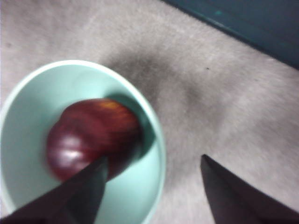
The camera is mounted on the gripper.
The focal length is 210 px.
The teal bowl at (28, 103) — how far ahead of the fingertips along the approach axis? About 2.8 centimetres.
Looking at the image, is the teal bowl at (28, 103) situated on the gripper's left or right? Left.
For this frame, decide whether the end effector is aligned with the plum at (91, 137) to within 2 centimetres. No.
